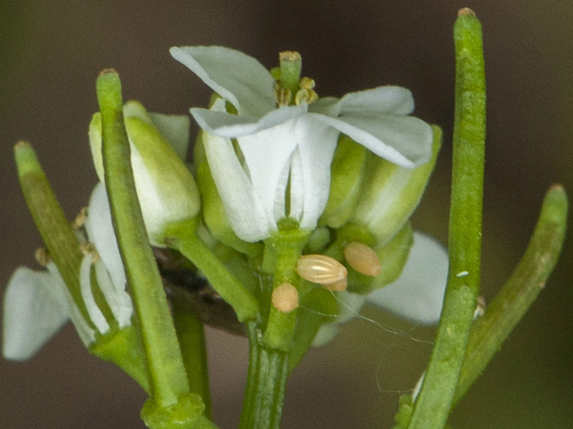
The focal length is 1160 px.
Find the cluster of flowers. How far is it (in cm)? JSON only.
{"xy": [254, 193], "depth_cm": 2.8}
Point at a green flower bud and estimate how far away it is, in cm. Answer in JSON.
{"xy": [155, 166], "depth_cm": 2.8}
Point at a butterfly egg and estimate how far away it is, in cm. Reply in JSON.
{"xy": [320, 269], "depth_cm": 2.8}
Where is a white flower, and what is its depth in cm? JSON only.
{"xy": [290, 140], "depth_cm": 2.7}
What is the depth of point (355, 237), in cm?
2.9
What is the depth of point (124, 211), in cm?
2.6
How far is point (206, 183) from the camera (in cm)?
2.9
